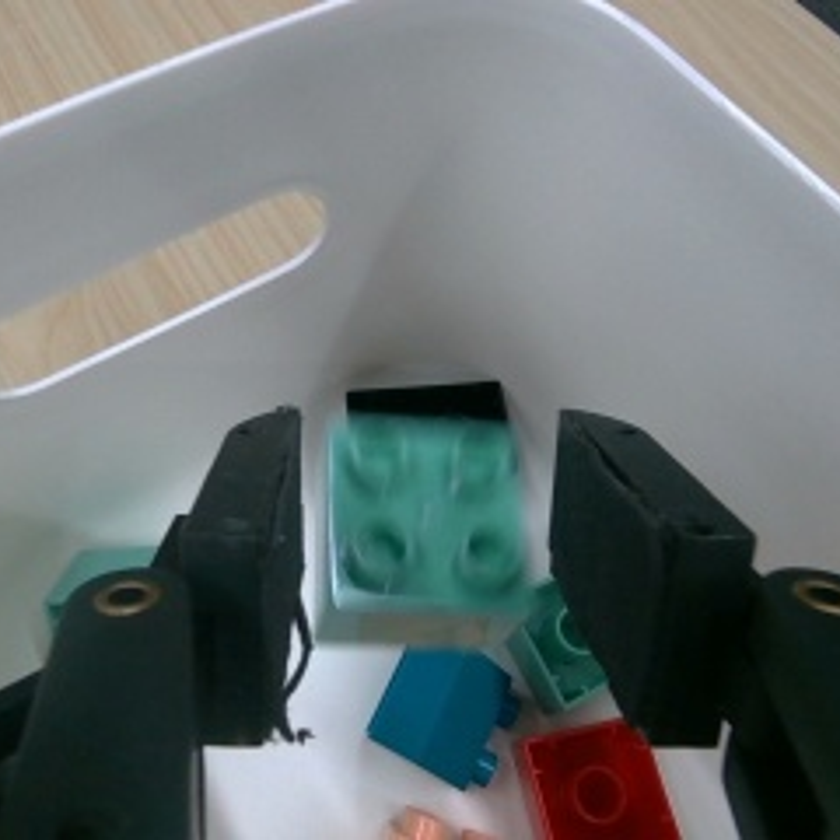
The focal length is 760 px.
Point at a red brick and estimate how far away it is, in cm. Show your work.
Pixel: (593, 789)
Opposite edges: (534, 799), (661, 775)
Apparent span = √((661 − 534)² + (799 − 775)²) = 129 px
Physical span ≈ 3.2 cm
Distance = focal length × physical span / apparent span = 760 × 3.2 / 129 = 18.9 cm
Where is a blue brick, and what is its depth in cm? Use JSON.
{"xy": [446, 712], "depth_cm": 19.6}
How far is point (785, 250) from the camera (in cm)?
11.9
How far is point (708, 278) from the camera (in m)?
0.14
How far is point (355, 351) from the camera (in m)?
0.22
